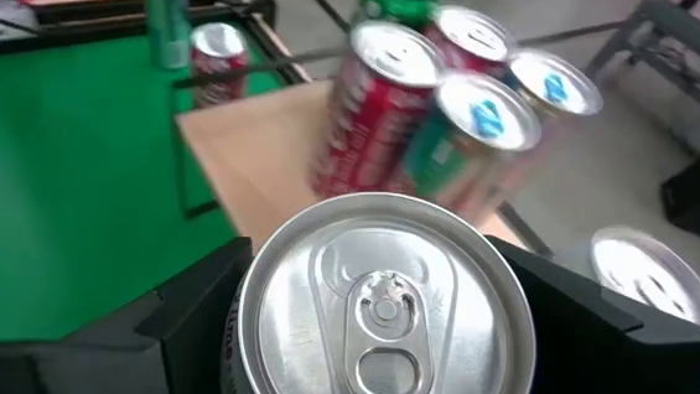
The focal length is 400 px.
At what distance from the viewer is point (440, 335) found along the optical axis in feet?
0.23

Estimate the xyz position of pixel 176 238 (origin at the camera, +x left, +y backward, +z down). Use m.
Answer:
(0.180, -0.410, 0.043)

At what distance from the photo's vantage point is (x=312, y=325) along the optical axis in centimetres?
7.0

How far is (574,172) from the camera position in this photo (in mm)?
1920

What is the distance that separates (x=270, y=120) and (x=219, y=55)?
4.95 inches

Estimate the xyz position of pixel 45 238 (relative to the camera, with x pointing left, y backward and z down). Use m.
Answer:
(0.294, -0.374, 0.040)

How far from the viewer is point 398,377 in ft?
0.22

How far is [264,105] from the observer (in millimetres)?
344

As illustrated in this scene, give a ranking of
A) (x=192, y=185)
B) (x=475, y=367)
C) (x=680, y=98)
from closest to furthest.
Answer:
1. (x=475, y=367)
2. (x=192, y=185)
3. (x=680, y=98)

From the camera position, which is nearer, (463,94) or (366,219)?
(366,219)

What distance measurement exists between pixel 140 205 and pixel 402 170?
0.32 metres

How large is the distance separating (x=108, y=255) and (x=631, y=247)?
1.352 feet

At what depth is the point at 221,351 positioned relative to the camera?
8.3 centimetres

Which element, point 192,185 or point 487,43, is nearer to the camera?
point 487,43

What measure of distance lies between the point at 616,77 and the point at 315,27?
193.5 cm

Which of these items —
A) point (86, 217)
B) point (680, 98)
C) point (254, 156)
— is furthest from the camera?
point (680, 98)

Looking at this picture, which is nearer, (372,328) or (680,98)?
(372,328)

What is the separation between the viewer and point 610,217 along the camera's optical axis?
5.931ft

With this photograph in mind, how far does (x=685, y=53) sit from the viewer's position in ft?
7.51

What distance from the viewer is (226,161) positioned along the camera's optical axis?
30.2cm

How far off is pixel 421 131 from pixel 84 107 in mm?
455

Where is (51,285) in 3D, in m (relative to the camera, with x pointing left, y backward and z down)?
(0.270, -0.352, 0.080)

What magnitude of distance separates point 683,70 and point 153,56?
9.051ft
